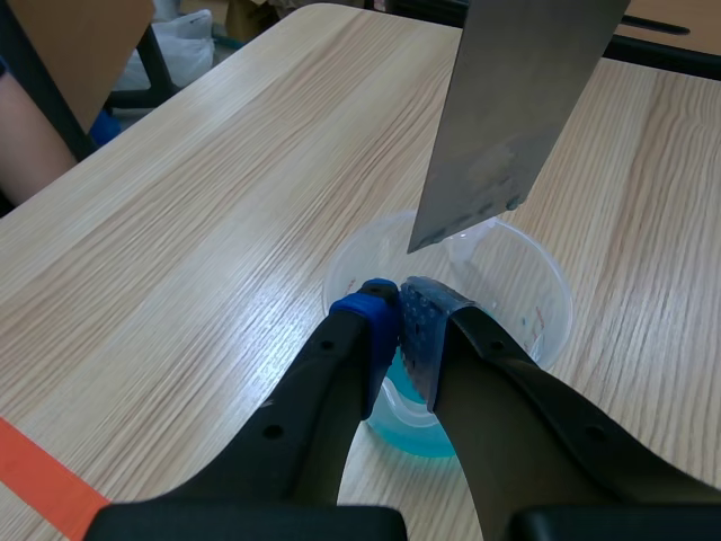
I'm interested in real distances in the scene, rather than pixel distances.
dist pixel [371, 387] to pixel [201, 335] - 18 cm
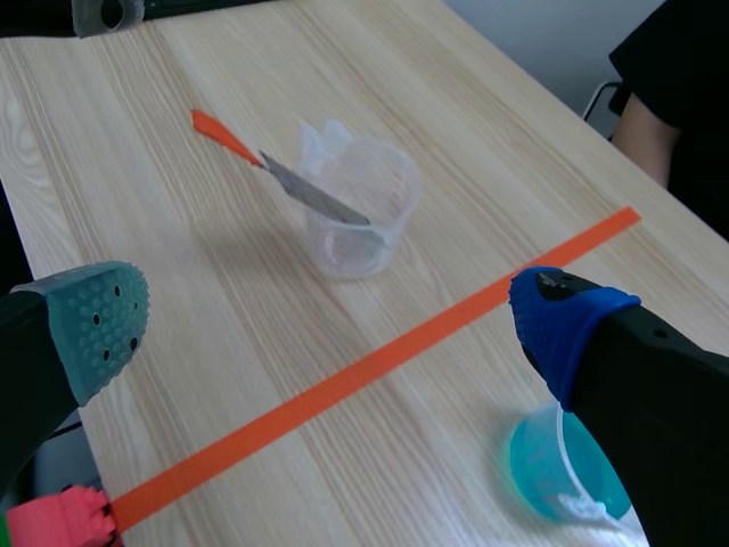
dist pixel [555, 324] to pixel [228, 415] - 28 cm
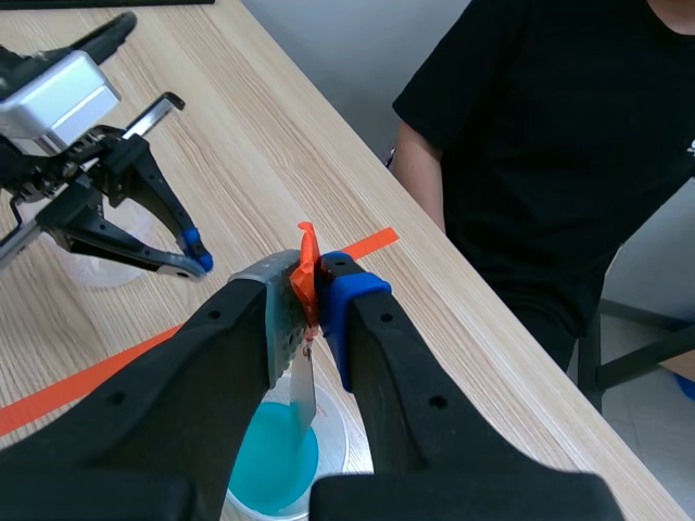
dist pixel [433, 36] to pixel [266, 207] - 56 cm
